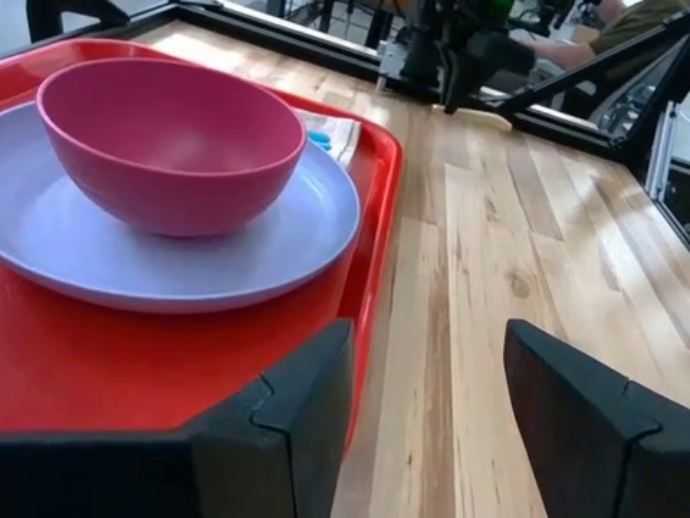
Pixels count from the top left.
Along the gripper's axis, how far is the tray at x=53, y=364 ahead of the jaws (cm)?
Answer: 9.9 cm from the fingertips.
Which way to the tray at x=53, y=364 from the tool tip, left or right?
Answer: Going by the photo, left.
